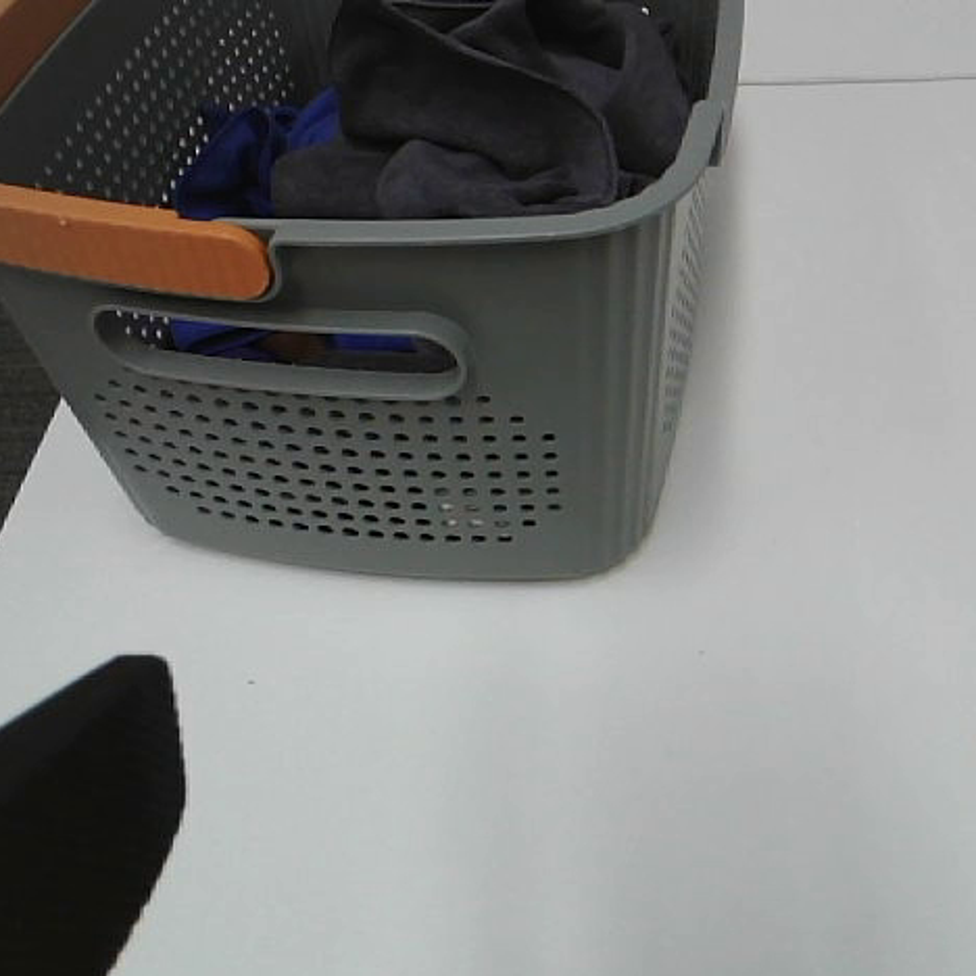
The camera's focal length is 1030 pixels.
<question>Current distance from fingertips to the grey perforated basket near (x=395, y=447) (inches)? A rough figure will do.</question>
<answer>10 inches</answer>
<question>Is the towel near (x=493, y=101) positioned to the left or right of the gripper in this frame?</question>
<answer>left</answer>
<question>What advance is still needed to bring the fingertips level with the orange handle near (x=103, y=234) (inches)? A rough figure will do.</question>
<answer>8 inches</answer>
